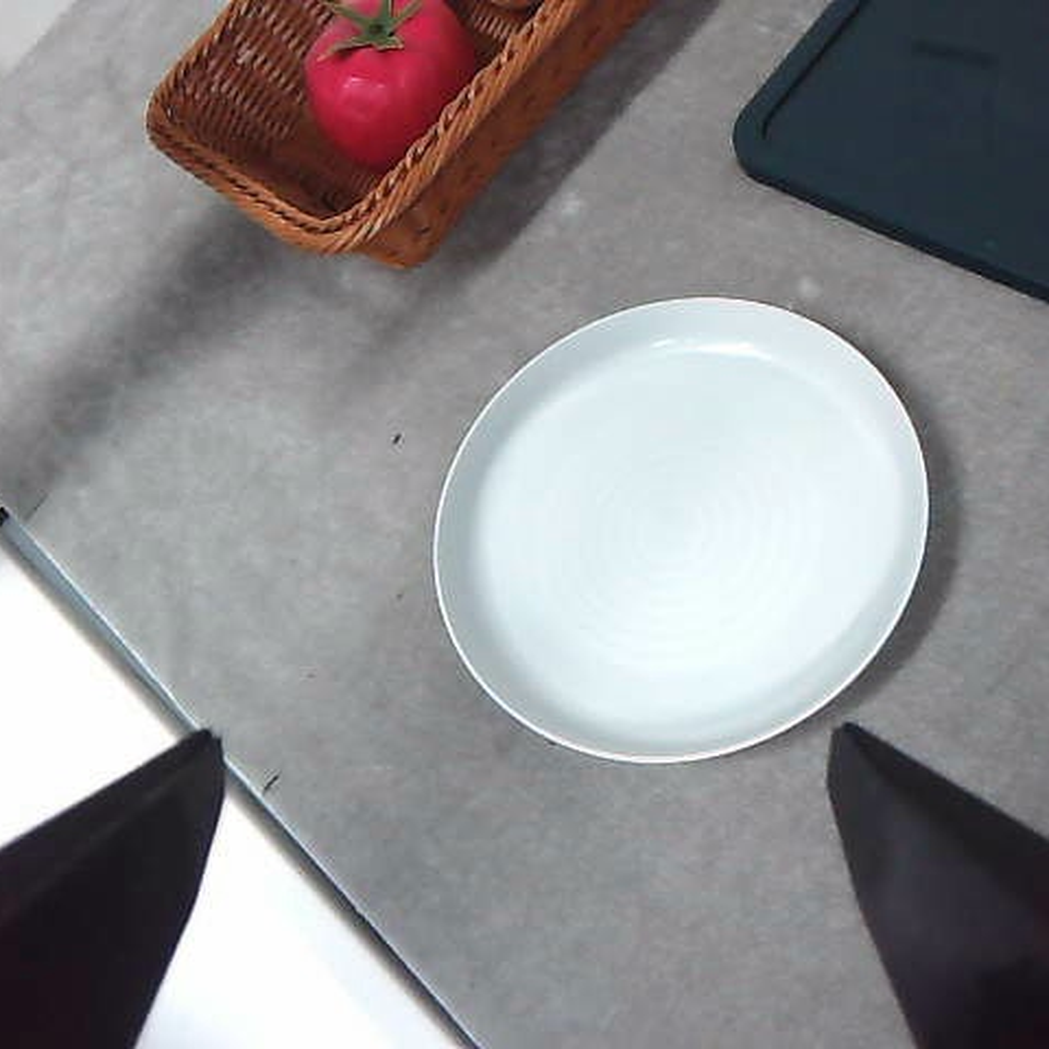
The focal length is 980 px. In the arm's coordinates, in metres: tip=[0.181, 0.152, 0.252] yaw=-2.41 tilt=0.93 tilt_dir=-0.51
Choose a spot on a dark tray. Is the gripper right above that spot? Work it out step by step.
Dark tray: pixel (1021, 140)
Where the gripper would land: (813, 939)
Error right in the image ≈ 0.117 m
Error up in the image ≈ 0.280 m
Image right, in the arm's axes = (cos(yaw), sin(yaw)) = (cos(-2.41), sin(-2.41)) = (-0.744, -0.668)
Image up, in the arm's axes = (-sin(yaw), cos(yaw)) = (0.668, -0.744)
Move = error right × image right + error up × image up = 0.117 × (-0.744, -0.668) + 0.280 × (0.668, -0.744) = (0.100, -0.286) m
Target = tip + move = (0.181, 0.152) + (0.100, -0.286) = (0.281, -0.134) m
Length of the move = √(0.100² + (-0.286)²) = 0.303 m
Lined up (within 0.02 m)? 0.303 ≥ 0.02, so no
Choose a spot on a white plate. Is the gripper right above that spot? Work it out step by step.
White plate: pixel (680, 519)
Where the gripper would land: (813, 939)
Error right in the image ≈ -0.028 m
Error up in the image ≈ 0.149 m
Image right, in the arm's axes = (cos(yaw), sin(yaw)) = (cos(-2.41), sin(-2.41)) = (-0.744, -0.668)
Image up, in the arm's axes = (-sin(yaw), cos(yaw)) = (0.668, -0.744)
Move = error right × image right + error up × image up = -0.028 × (-0.744, -0.668) + 0.149 × (0.668, -0.744) = (0.120, -0.092) m
Target = tip + move = (0.181, 0.152) + (0.120, -0.092) = (0.301, 0.060) m
Length of the move = √(0.120² + (-0.092)²) = 0.151 m
Lined up (within 0.02 m)? 0.151 ≥ 0.02, so no
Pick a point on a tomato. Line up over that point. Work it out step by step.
Tomato: pixel (385, 66)
Where the gripper would land: (813, 939)
Error right in the image ≈ -0.126 m
Error up in the image ≈ 0.354 m
Image right, in the arm's axes = (cos(yaw), sin(yaw)) = (cos(-2.41), sin(-2.41)) = (-0.744, -0.668)
Image up, in the arm's axes = (-sin(yaw), cos(yaw)) = (0.668, -0.744)
Move = error right × image right + error up × image up = -0.126 × (-0.744, -0.668) + 0.354 × (0.668, -0.744) = (0.330, -0.179) m
Target = tip + move = (0.181, 0.152) + (0.330, -0.179) = (0.511, -0.027) m
Length of the move = √(0.330² + (-0.179)²) = 0.375 m
Lined up already (within 0.02 m)? 0.375 ≥ 0.02, so no
